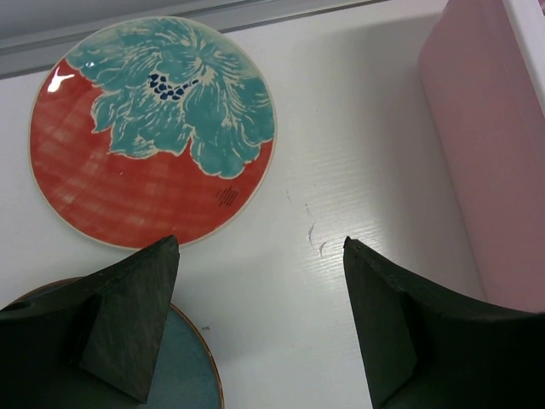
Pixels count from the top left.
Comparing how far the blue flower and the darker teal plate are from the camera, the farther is the blue flower.
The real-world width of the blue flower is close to 12.5 cm.
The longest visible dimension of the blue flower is 18.3 cm.
